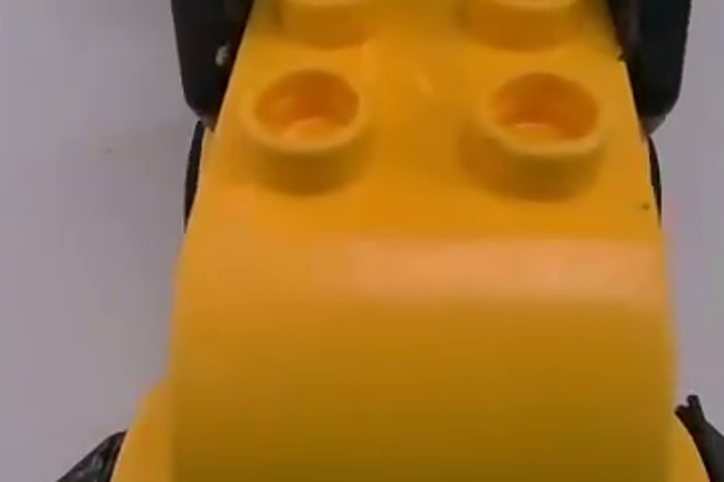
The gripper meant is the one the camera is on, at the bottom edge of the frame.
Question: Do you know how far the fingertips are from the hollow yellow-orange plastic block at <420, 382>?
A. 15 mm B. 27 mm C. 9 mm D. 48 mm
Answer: D. 48 mm

